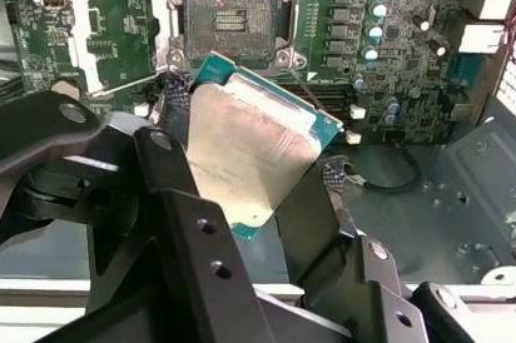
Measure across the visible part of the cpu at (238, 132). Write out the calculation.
Actual span ≈ 4.1 cm
Opposite edges: (192, 93), (297, 183)
Apparent span = √((297 - 192)² + (183 - 93)²) = 138 px
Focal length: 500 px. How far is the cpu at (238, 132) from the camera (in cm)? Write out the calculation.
Distance = focal length × actual span / apparent span = 500 × 4.1 / 138 = 14.9 cm
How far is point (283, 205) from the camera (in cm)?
14.9
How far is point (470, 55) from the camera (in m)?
0.315
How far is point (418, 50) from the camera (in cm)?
32.4
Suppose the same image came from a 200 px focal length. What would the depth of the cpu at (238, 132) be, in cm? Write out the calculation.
Distance = focal length × actual span / apparent span = 200 × 4.1 / 138 = 5.9 cm
